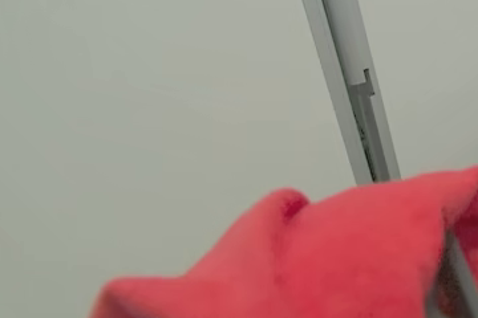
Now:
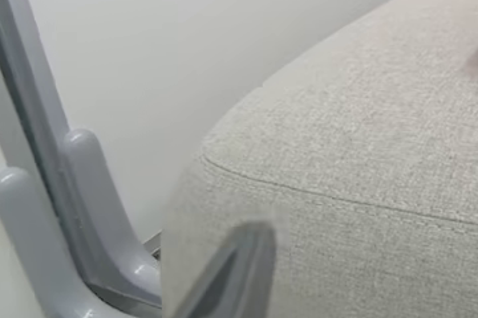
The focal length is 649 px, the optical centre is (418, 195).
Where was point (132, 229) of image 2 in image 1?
hidden
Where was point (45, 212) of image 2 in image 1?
hidden
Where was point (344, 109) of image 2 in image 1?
out of view
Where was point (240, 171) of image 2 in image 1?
out of view
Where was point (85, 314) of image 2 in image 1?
out of view
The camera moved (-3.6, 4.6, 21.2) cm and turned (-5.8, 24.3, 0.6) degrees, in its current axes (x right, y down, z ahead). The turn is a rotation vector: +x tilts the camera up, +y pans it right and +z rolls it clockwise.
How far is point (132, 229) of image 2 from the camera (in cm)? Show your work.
Same point in image 1: hidden, so can't triangulate
Depth by eye: about 71.3 cm
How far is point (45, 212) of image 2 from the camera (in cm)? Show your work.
Same point in image 1: hidden, so can't triangulate
Depth by eye: about 62.1 cm
